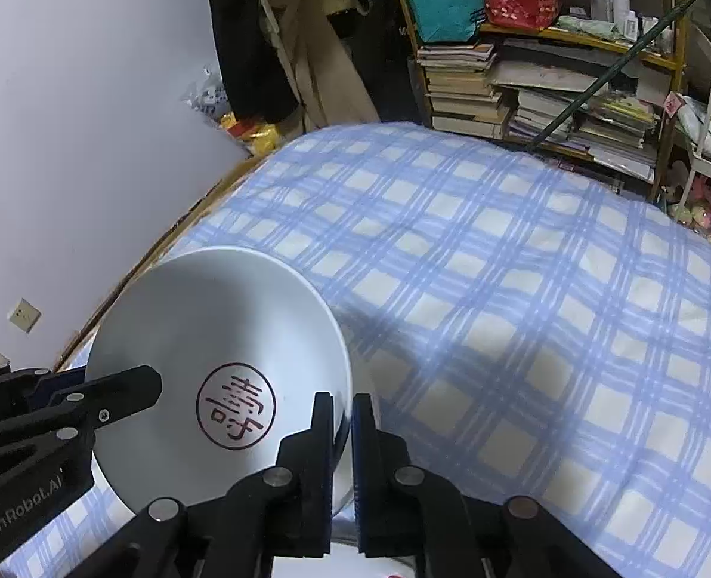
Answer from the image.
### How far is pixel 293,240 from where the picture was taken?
34.8 centimetres

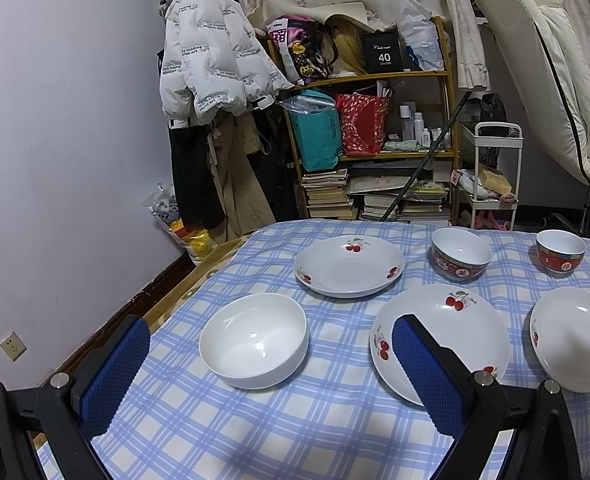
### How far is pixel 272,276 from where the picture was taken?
51.7 centimetres

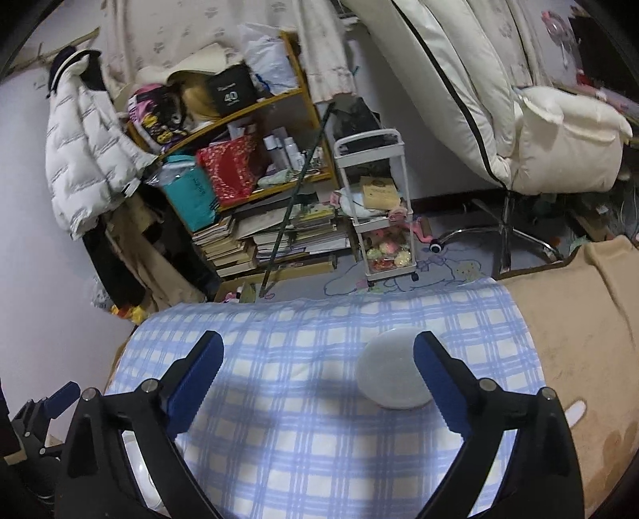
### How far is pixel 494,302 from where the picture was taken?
31.4 centimetres

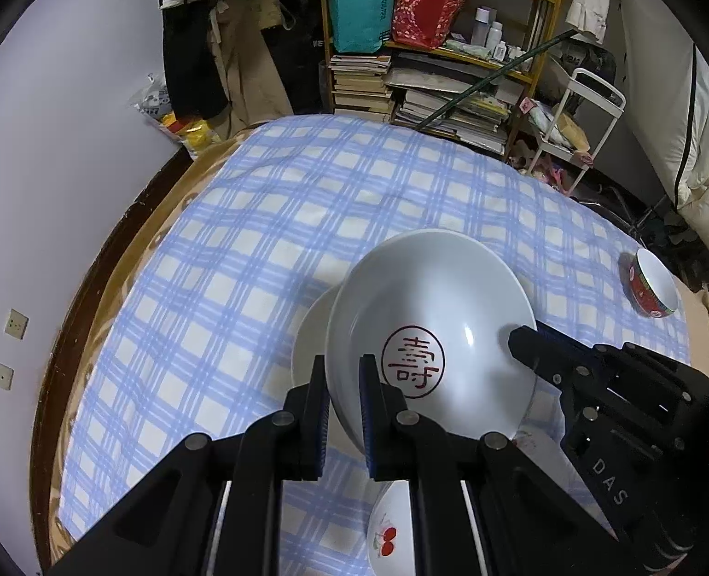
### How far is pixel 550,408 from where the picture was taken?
21.7 centimetres

